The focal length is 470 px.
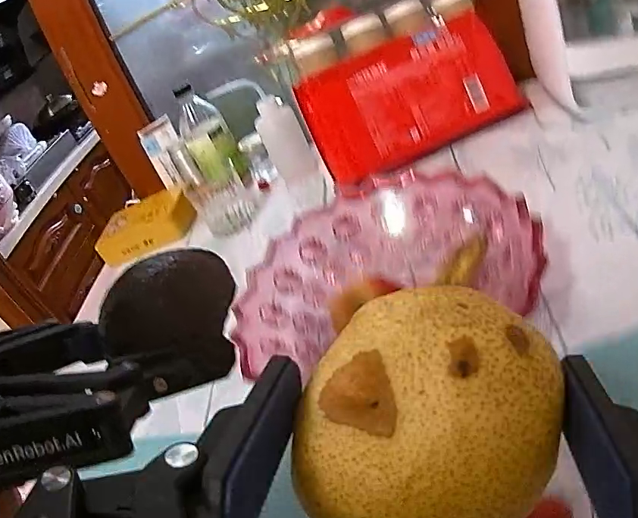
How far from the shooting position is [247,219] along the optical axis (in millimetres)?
670

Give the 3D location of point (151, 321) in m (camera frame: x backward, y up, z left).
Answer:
(-0.172, -0.024, 0.066)

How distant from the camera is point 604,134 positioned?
1.590 ft

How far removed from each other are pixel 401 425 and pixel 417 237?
385 millimetres

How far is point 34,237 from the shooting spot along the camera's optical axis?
1401 millimetres

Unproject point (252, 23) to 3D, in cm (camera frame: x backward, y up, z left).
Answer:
(-69.2, 38.2, 12.7)

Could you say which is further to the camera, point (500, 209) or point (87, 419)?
point (500, 209)

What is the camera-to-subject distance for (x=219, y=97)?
717mm

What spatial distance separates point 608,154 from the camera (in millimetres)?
456

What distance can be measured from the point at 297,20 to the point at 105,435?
70.2cm

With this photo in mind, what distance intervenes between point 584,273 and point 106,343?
374 millimetres

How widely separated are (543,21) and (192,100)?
0.522m

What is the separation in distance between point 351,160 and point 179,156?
329 mm

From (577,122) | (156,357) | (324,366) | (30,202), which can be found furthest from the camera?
(30,202)

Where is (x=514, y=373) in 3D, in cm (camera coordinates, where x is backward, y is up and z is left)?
(-9.1, -2.5, -4.1)

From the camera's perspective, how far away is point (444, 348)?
9.5cm

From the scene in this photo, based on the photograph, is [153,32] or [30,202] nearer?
[153,32]

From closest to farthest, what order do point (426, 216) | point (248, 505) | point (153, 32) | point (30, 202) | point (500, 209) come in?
point (248, 505) < point (500, 209) < point (426, 216) < point (153, 32) < point (30, 202)

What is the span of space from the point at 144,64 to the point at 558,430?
84.5 centimetres

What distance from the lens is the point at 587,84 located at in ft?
1.591

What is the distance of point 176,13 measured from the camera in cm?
68.9

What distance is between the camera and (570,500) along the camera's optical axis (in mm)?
240

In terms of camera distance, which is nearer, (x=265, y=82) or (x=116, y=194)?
(x=265, y=82)
